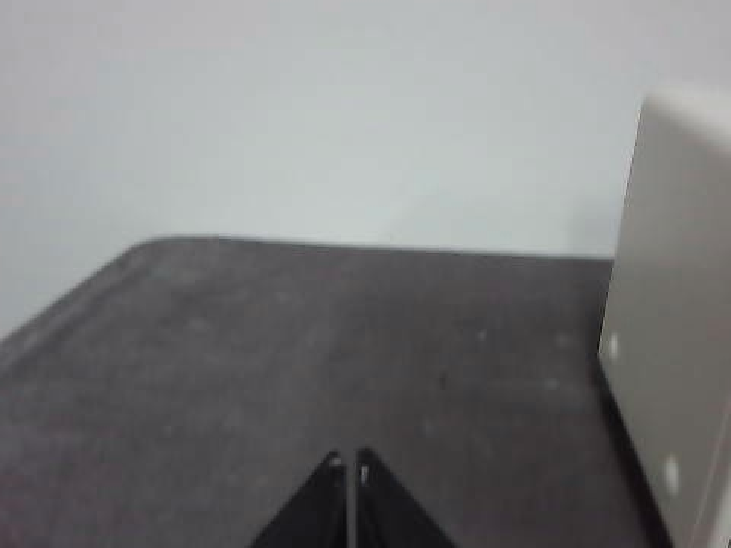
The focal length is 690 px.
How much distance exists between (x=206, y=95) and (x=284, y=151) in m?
0.10

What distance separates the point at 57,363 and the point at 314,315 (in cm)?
20.7

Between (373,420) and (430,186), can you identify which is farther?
(430,186)

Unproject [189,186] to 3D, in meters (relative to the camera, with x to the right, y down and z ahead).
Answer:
(-0.193, -0.096, 0.760)

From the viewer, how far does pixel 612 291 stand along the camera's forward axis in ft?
1.43

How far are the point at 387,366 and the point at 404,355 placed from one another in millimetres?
22

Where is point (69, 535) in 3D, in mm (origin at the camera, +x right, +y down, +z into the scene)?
(-152, 134, 348)

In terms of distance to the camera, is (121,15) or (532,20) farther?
(121,15)

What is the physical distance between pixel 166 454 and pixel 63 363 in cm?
15.3

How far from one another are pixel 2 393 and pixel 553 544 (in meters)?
0.37

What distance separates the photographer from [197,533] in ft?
1.15

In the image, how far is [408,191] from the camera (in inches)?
28.90

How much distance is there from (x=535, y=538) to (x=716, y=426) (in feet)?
0.41

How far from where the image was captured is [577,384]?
496 millimetres

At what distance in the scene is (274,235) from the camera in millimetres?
771

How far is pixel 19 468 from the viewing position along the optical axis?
15.68 inches

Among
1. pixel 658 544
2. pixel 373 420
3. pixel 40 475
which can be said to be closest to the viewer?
pixel 658 544

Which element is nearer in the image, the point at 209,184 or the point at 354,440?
the point at 354,440

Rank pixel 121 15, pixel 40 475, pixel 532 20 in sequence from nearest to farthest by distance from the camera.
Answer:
pixel 40 475 → pixel 532 20 → pixel 121 15

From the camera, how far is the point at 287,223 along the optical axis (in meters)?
0.76

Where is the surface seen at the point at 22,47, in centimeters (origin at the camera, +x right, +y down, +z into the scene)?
(-35.4, -23.3, 72.1)

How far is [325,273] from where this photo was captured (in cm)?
68.8

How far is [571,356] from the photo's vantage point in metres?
0.53
